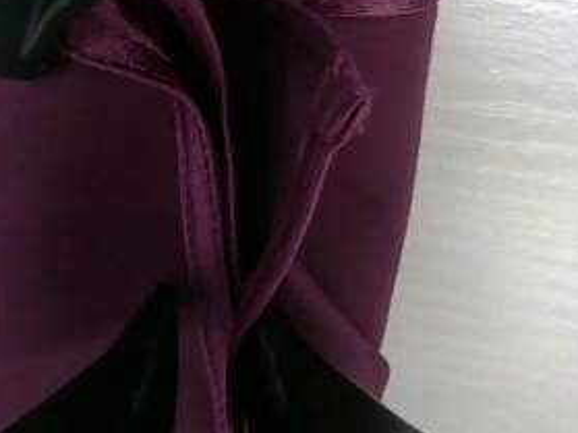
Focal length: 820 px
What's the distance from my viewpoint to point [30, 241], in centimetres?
Approx. 14.5 cm

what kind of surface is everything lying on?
It's a pale, whitish surface with a faint wood-like grain.

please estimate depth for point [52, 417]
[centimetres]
Approx. 8.7 cm

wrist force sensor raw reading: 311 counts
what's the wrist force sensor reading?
The wrist force sensor reads 311 counts.

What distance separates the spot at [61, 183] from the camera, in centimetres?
Approx. 14.0 cm

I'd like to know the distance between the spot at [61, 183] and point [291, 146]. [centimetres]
Approx. 4.1 cm

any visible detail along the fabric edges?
stitched seams or hems

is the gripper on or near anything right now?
The dark fingers at the bottom are over a maroon piece of fabric, but I can't tell if they're gripping it.

